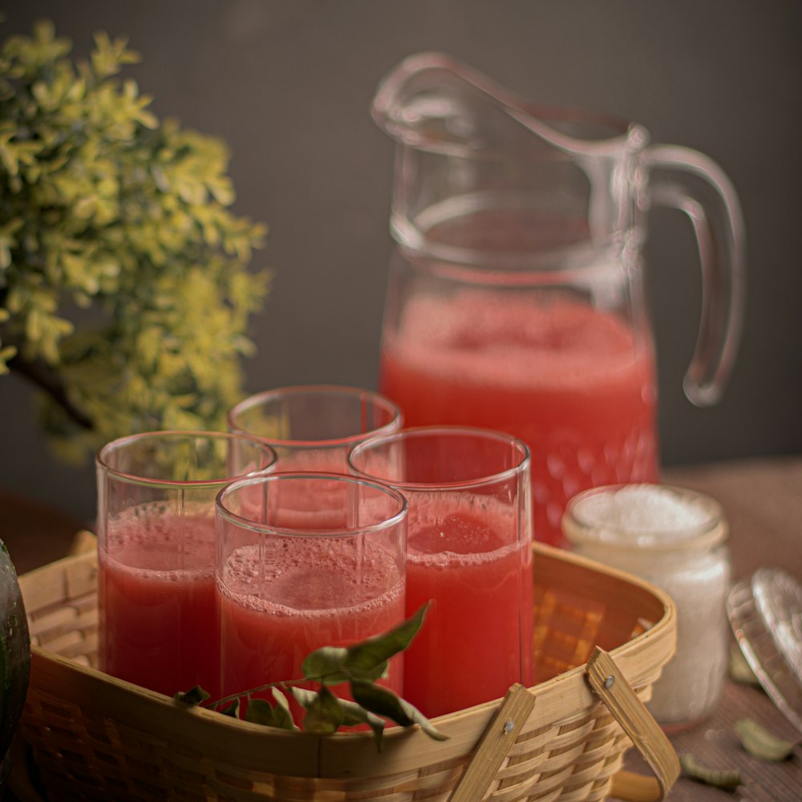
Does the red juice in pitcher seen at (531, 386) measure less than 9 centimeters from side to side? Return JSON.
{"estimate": false}

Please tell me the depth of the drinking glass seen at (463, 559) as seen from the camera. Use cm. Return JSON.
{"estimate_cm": 61.6}

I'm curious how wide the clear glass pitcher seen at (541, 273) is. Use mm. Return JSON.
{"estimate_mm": 187}

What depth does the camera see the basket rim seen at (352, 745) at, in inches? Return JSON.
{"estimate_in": 21.9}

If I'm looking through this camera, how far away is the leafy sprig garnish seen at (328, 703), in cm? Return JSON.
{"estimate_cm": 55.2}

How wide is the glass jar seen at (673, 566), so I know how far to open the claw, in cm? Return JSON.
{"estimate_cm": 6.2}

